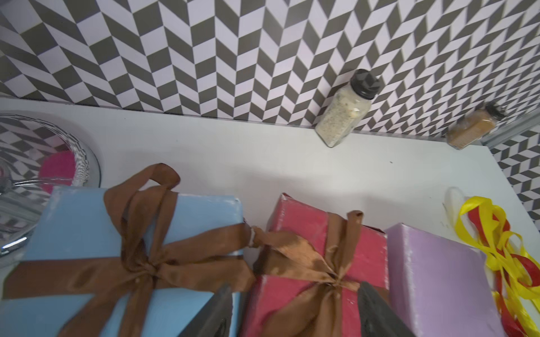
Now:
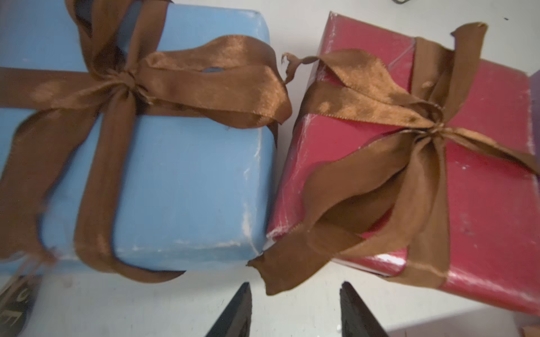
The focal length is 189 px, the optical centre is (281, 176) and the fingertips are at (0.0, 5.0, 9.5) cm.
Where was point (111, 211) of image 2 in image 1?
out of view
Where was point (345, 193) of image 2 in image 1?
[284, 334]
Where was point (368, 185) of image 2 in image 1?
[297, 327]
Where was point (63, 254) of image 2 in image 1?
out of view
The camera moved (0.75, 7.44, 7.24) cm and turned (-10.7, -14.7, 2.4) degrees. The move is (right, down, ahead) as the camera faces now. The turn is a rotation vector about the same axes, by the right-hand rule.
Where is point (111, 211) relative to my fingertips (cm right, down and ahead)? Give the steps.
Same point in image 1: out of view, so can't triangulate
Estimated depth ~ 8.5 cm
Right of the camera = (x - centre x) * depth / focal length = (111 - 281) * 8.5 / 189 = -7.6 cm
Down from the camera = (y - centre y) * depth / focal length = (211 - 176) * 8.5 / 189 = 1.6 cm
Offset = (right, down, depth) - fingertips = (-7.6, 1.6, 8.5) - (0.0, 5.0, 9.5) = (-7.6, -3.4, -1.0) cm
Between the fingers? no
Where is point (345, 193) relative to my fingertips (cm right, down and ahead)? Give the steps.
Same point in image 1: (284, 334)
Lens distortion: small, but non-square pixels can throw off triangulation
Estimated depth ~ 8.6 cm
Right of the camera = (x - centre x) * depth / focal length = (345 - 281) * 8.6 / 189 = 2.9 cm
Down from the camera = (y - centre y) * depth / focal length = (193 - 176) * 8.6 / 189 = 0.8 cm
Offset = (right, down, depth) - fingertips = (2.9, 0.8, 8.6) - (0.0, 5.0, 9.5) = (2.9, -4.2, -0.9) cm
Between the fingers? no
